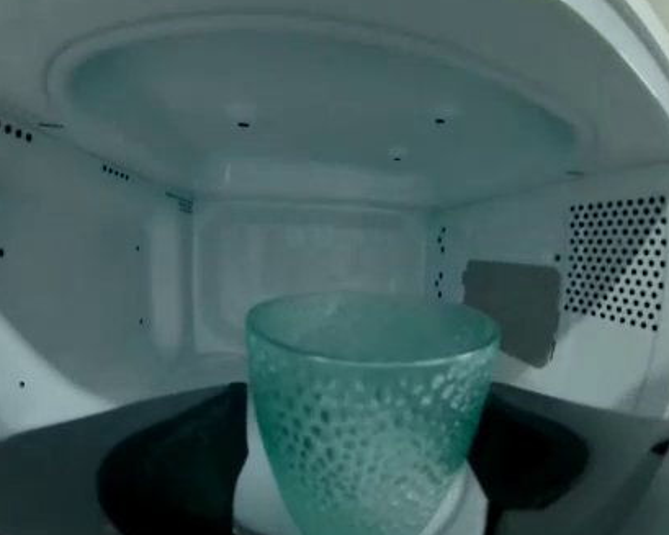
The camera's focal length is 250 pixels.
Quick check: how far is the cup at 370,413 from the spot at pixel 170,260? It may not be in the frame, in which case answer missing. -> 0.256m
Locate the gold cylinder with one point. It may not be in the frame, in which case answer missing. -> missing
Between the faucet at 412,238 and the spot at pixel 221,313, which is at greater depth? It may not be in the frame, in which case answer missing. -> missing
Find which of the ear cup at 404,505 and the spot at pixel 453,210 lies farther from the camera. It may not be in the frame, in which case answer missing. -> missing
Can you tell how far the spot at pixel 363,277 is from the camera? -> 0.274m
